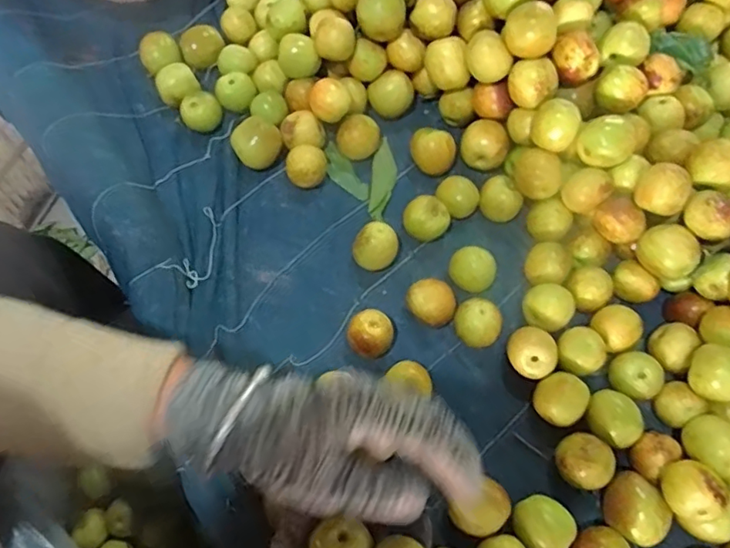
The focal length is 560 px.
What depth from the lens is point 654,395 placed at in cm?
42.1

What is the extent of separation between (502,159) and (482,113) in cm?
4.6

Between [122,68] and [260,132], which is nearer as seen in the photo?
[260,132]

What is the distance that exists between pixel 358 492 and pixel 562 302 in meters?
0.240

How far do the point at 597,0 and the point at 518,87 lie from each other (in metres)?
0.133

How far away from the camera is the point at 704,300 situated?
0.445 meters

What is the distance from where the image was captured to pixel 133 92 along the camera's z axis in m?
0.532

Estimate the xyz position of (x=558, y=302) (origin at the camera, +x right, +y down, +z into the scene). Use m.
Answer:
(0.149, 0.022, 0.435)

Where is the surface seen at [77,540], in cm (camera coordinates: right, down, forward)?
(-29.4, 27.2, 57.1)

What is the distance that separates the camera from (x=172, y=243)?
439 mm

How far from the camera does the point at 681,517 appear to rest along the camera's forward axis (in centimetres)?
36.9

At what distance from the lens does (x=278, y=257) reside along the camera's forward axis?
0.470 metres

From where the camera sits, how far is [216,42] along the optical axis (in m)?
0.541

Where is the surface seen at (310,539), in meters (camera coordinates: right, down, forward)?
(-0.031, 0.150, 0.316)

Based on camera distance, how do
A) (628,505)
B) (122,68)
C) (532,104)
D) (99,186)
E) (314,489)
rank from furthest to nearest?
(122,68)
(532,104)
(99,186)
(628,505)
(314,489)

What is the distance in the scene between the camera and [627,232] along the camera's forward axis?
447 mm

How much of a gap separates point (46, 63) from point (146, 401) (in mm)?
371

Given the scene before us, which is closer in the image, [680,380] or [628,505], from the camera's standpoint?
[628,505]

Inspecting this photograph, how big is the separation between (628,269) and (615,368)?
0.086 m

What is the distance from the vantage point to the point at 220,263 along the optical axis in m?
0.458

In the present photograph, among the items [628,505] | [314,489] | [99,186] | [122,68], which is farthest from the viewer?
[122,68]

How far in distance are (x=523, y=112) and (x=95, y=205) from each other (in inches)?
14.17

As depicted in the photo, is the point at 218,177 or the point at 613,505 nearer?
the point at 613,505
